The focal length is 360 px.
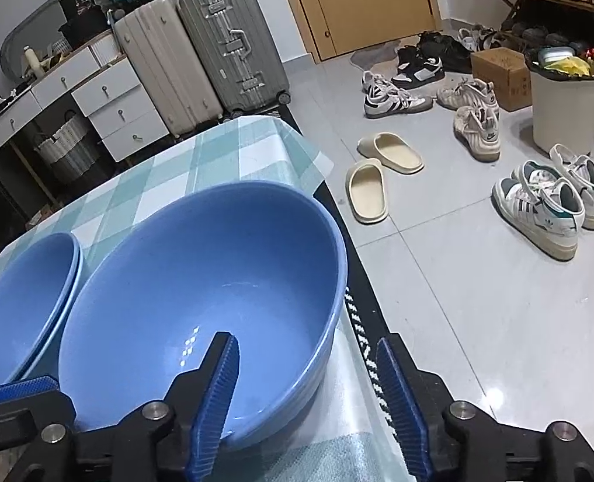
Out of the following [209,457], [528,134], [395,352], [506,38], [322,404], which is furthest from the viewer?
[506,38]

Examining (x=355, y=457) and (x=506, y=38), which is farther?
(x=506, y=38)

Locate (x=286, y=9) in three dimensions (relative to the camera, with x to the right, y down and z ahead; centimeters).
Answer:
(-8.5, -164.1, 213.8)

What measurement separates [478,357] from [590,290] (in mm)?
346

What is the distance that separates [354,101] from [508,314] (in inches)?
51.96

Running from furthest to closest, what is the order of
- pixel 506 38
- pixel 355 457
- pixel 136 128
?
pixel 136 128, pixel 506 38, pixel 355 457

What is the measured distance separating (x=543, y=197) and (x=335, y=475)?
811 millimetres

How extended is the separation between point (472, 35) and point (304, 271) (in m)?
2.085

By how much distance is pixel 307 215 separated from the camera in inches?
8.49

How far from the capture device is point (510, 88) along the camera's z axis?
45.26 inches

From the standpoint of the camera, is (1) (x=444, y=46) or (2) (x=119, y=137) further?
(2) (x=119, y=137)

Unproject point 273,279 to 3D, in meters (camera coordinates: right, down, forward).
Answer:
(-0.016, 0.027, 0.250)

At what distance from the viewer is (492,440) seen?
6.1 cm

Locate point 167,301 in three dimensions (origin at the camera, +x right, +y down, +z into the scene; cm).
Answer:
(-9.8, 4.6, 25.6)

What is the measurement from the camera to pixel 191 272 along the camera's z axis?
0.265 metres

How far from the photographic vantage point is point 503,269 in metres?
0.777

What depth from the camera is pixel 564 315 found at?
2.068 feet

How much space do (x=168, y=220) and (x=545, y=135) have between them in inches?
48.01

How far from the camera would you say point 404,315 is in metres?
0.795

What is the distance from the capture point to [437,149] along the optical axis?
1.185 metres

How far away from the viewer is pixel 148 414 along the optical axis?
0.073m

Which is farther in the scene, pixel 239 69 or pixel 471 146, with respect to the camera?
pixel 239 69

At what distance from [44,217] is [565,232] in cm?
262.9
